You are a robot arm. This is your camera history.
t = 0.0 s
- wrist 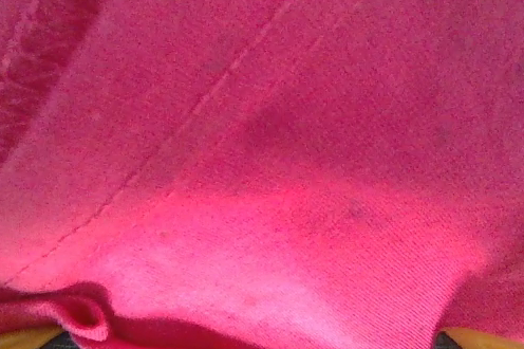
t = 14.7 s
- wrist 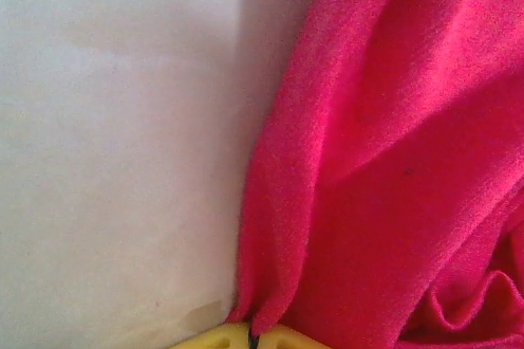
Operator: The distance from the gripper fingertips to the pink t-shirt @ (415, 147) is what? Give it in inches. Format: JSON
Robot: {"estimate_in": 2.2}
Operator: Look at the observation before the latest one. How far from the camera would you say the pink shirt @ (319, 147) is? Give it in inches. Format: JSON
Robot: {"estimate_in": 2.9}
